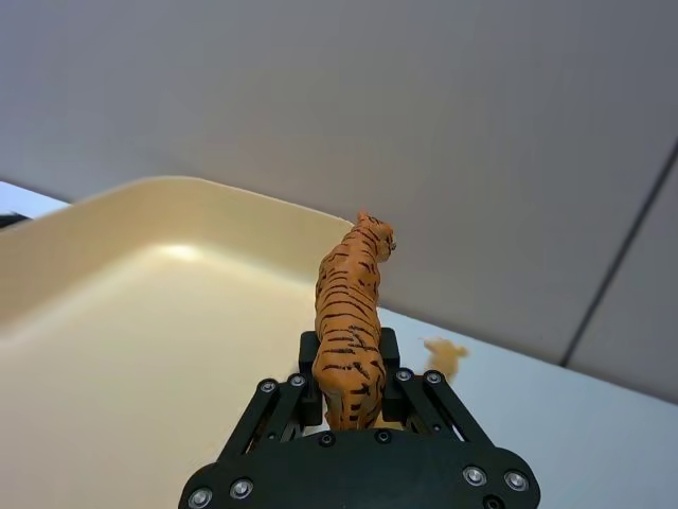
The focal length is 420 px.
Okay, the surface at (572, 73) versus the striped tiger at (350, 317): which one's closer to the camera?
The striped tiger at (350, 317).
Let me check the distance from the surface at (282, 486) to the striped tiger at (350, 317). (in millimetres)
~66 mm.
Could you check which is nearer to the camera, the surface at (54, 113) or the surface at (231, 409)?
The surface at (231, 409).
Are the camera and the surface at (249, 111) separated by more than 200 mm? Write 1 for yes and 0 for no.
1
